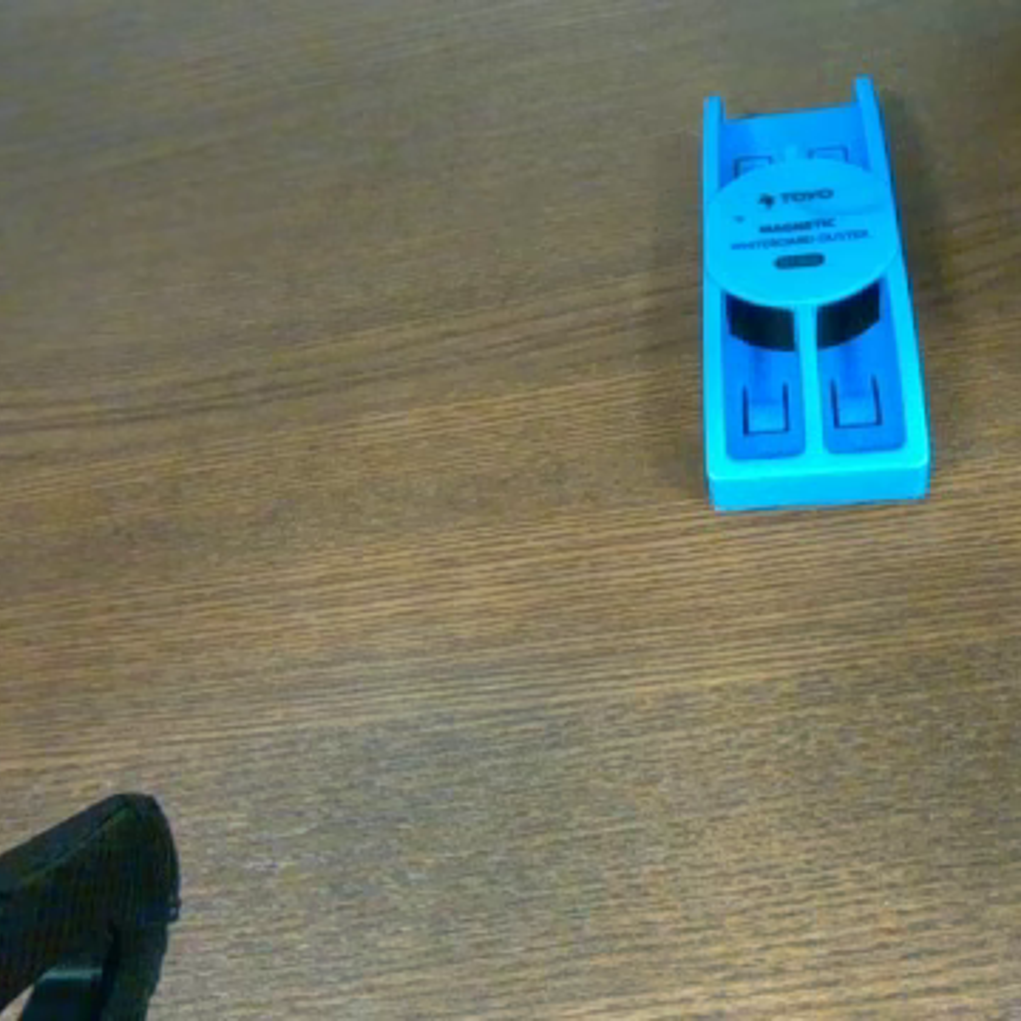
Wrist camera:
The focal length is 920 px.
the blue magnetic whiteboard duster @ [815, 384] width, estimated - 0.050 m
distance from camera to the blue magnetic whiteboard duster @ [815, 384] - 0.223 m
